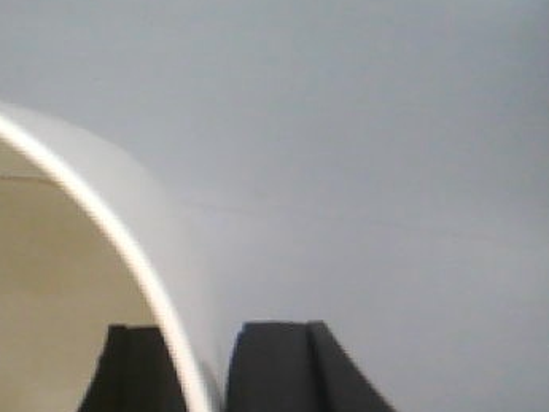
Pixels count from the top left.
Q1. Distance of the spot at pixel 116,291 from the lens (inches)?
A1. 6.8

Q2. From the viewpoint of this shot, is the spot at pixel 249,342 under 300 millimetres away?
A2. yes

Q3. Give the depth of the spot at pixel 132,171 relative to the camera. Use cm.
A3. 131.4

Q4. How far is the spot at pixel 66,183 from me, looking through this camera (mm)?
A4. 101

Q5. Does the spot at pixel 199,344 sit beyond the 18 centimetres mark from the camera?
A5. no

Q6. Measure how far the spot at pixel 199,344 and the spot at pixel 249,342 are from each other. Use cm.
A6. 0.9

